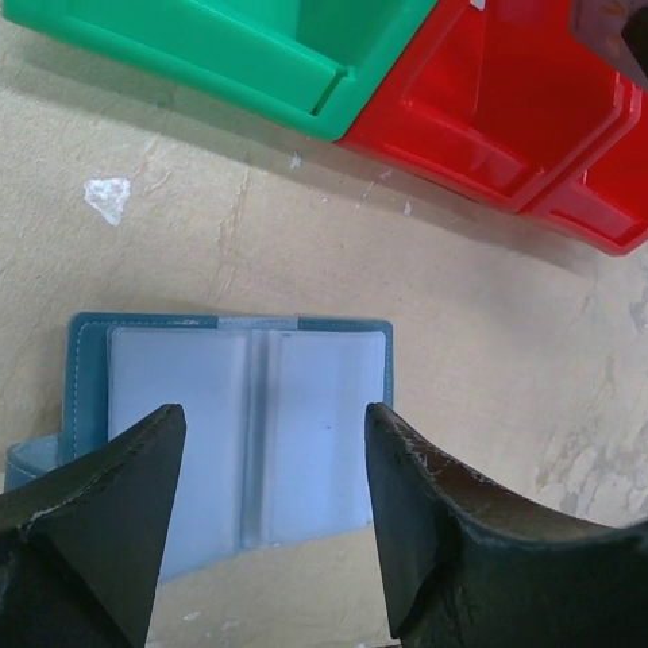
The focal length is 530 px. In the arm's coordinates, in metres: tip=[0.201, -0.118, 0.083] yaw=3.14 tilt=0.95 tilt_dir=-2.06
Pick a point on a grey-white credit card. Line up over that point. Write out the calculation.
Grey-white credit card: pixel (597, 23)
Going straight down, the gripper lands at: (190, 389)
Offset right in the image ~ 0.149 m
Offset up in the image ~ 0.150 m
Image right, in the arm's axes = (cos(yaw), sin(yaw)) = (cos(3.14), sin(3.14)) = (-1.000, 0.002)
Image up, in the arm's axes = (-sin(yaw), cos(yaw)) = (-0.002, -1.000)
Move = offset right * image right + offset up * image up = 0.149 * (-1.000, 0.002) + 0.150 * (-0.002, -1.000) = (-0.149, -0.150) m
Goal = tip + move = (0.201, -0.118) + (-0.149, -0.150) = (0.052, -0.268) m
Distance to move = sqrt((-0.149)**2 + (-0.150)**2) = 0.211 m
Lined up before the move (within 0.02 m)? 0.211 >= 0.02, so no
